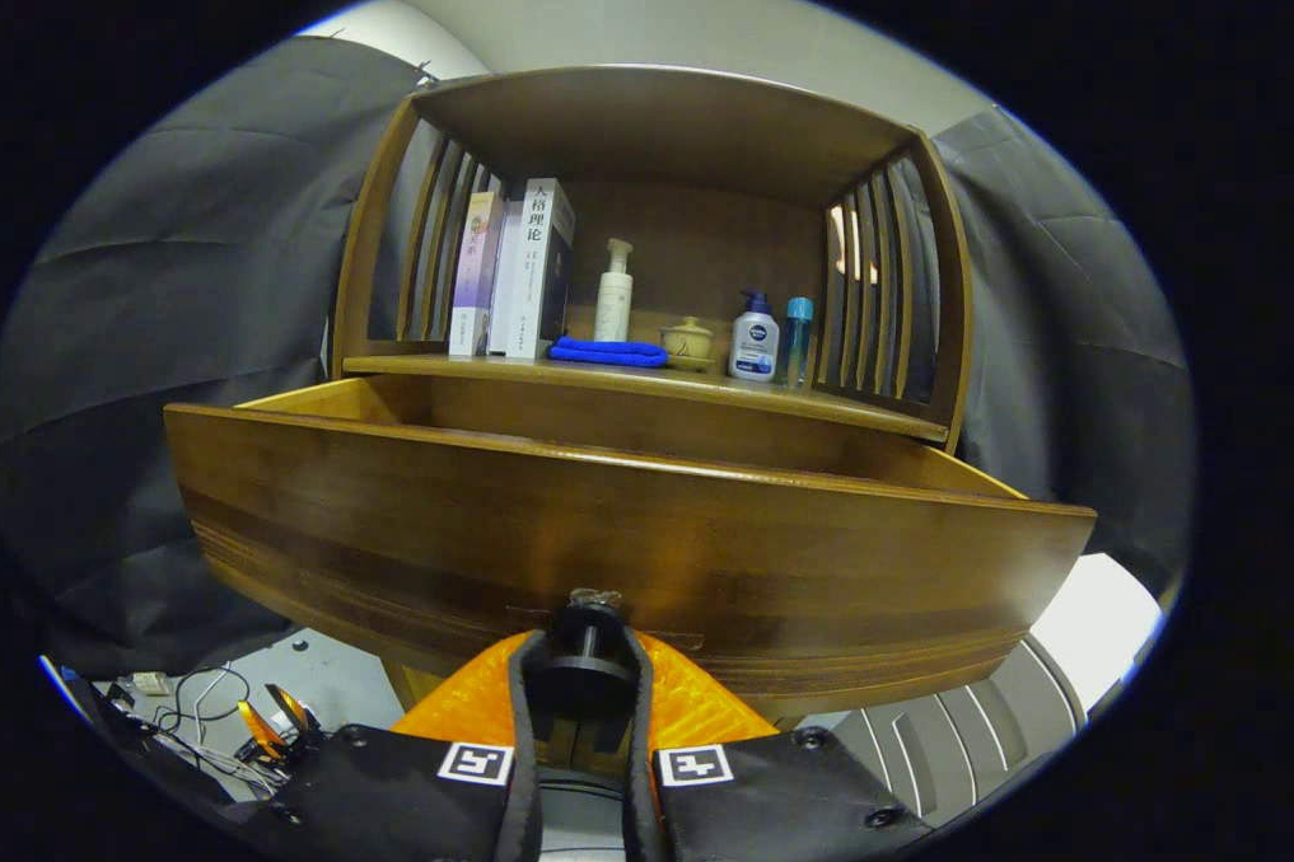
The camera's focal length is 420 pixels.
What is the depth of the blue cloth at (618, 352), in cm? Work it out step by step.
Real size ~ 13.6 cm
Opposite edges: (550, 347), (667, 357)
Size in pixels = sqrt((667 - 550)**2 + (357 - 347)**2) = 117 px
Depth = focal length * real size / size in pixels = 420 * 13.6 / 117 = 48.8 cm
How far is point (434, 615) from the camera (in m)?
0.158
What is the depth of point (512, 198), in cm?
53.8
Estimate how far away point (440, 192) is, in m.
0.381
